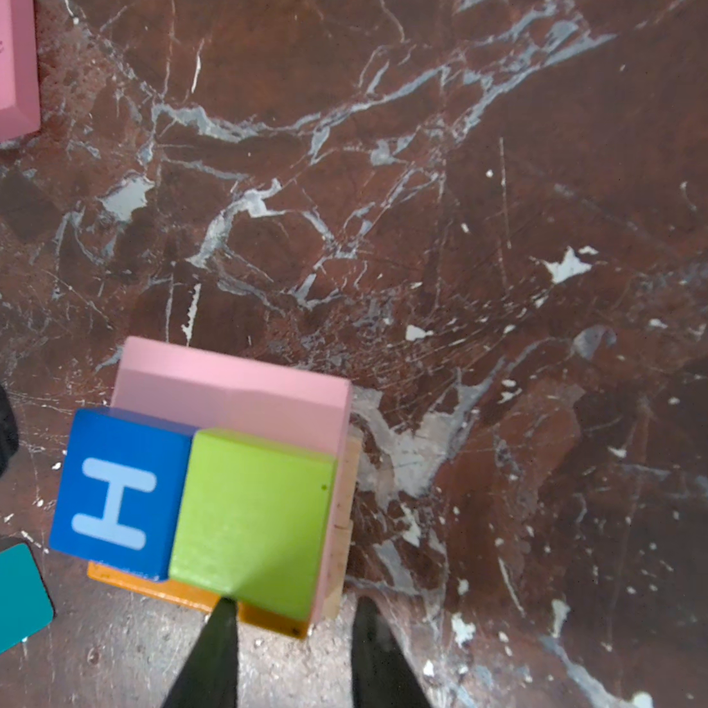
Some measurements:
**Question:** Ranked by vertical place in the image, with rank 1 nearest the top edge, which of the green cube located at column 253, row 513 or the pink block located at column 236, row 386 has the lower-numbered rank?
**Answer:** the pink block

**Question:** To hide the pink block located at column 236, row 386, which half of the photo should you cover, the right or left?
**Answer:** left

